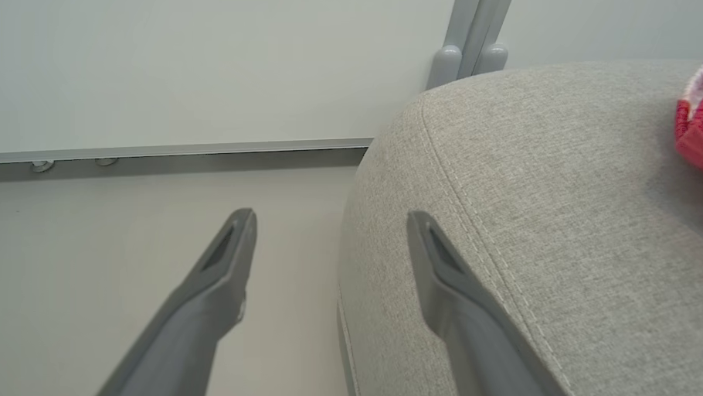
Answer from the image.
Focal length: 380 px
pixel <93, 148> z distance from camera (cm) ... 55
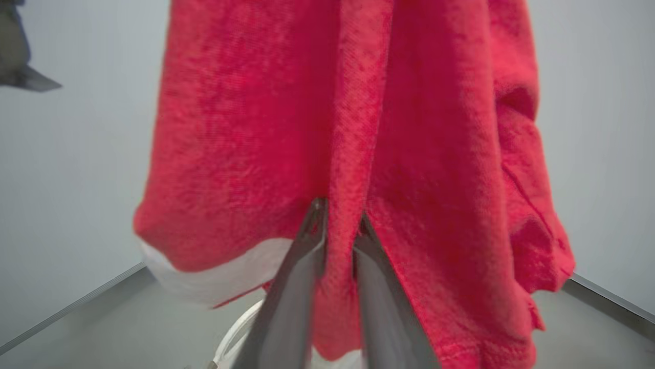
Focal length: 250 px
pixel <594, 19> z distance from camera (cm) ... 34
